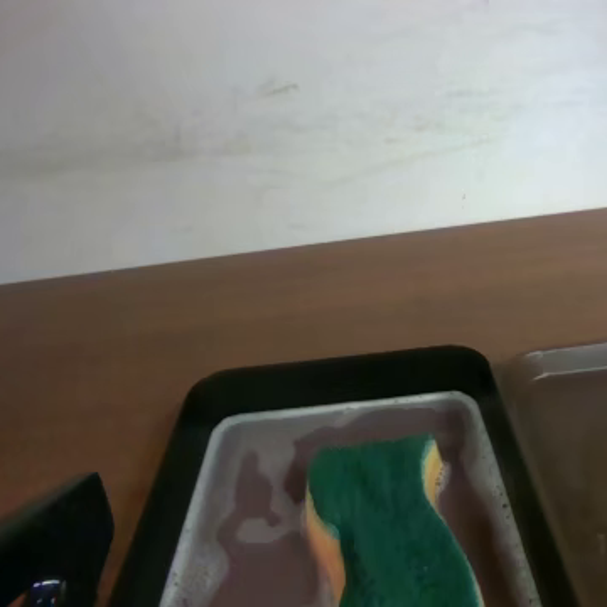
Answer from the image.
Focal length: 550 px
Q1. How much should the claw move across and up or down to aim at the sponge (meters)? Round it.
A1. right by 0.00 m, then down by 0.13 m

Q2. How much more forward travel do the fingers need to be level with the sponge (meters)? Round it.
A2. 0.10 m

